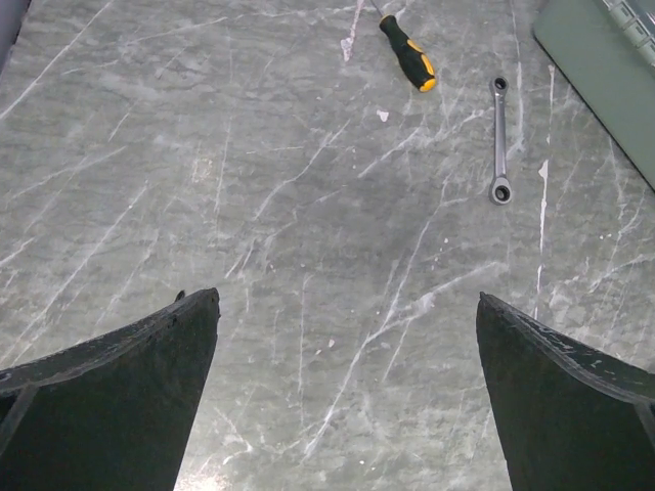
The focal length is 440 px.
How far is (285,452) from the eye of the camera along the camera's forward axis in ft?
1.188

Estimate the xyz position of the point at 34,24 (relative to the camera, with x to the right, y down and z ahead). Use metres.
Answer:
(-0.253, -0.193, 0.404)

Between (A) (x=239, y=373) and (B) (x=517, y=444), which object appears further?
(A) (x=239, y=373)

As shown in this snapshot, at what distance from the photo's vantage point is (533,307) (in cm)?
41.2

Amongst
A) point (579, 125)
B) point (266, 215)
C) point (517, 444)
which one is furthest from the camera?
point (579, 125)

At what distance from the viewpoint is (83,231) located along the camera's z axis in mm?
375

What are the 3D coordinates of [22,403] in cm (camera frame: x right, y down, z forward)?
(-4.4, 2.3, 6.8)

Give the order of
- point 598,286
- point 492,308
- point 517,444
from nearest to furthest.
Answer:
point 517,444 < point 492,308 < point 598,286

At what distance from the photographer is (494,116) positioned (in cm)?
44.3

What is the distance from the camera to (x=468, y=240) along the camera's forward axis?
0.416 m

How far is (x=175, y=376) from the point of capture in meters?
0.119

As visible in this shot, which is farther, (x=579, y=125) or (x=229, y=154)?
(x=579, y=125)

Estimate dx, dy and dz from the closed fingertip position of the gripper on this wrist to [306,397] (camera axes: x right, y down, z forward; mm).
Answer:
(-23, 109, 223)

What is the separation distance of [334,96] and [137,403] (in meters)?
0.374

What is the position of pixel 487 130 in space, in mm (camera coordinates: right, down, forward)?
(165, -118, 440)

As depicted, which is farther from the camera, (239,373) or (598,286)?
(598,286)

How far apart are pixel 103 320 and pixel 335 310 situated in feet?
0.609

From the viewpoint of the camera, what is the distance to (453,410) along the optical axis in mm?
384

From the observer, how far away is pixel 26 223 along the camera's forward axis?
0.371 m

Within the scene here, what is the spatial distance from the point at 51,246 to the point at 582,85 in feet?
1.720

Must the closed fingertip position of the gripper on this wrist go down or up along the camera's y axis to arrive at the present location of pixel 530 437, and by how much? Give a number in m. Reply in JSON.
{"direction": "down", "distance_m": 0.025}

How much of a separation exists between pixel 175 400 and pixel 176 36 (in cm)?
39.1

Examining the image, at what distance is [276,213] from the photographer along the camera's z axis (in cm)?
39.8

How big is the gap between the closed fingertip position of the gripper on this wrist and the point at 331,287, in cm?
24.3

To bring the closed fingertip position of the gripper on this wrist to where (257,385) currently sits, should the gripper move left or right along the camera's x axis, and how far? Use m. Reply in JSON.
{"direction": "left", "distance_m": 0.063}

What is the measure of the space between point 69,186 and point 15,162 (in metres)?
0.045

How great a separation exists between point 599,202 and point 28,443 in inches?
19.89
